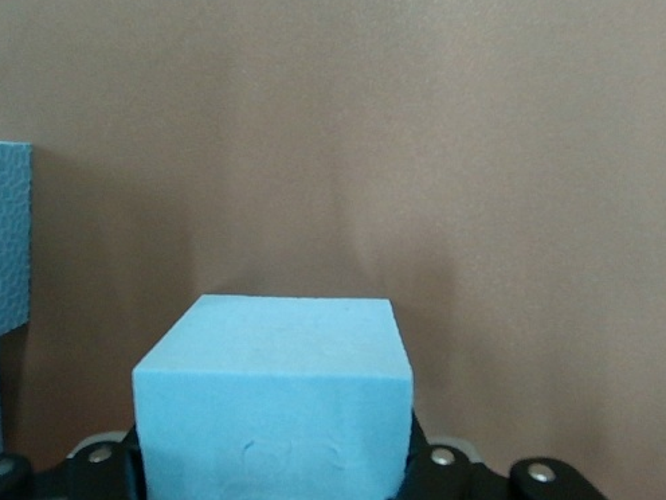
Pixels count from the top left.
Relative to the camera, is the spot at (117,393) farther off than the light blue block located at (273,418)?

Yes

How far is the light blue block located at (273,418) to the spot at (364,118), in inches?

Roughly 3.6 in in a straight line.

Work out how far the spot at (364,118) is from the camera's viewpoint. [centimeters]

About 15.7 cm from the camera.

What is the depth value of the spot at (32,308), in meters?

Roughly 0.171 m.

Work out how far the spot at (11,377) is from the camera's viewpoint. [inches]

Estimated at 6.9 in.

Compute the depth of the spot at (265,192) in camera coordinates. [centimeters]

The camera is 16.2 cm from the spot at (265,192).

